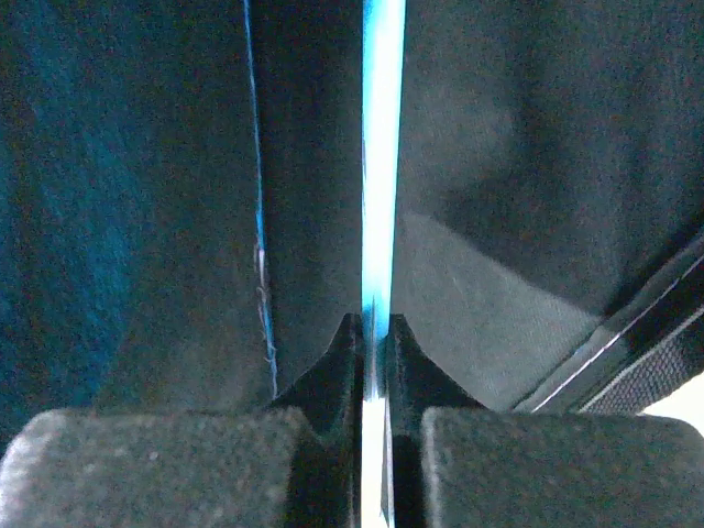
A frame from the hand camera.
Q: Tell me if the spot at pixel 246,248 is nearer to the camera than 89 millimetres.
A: No
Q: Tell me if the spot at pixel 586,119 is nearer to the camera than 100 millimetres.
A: No
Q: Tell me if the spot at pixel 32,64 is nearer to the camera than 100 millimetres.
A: No
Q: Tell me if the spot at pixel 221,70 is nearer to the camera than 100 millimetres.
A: No
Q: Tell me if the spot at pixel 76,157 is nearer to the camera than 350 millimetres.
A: Yes
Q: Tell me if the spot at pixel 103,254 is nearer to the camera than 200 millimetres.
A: Yes
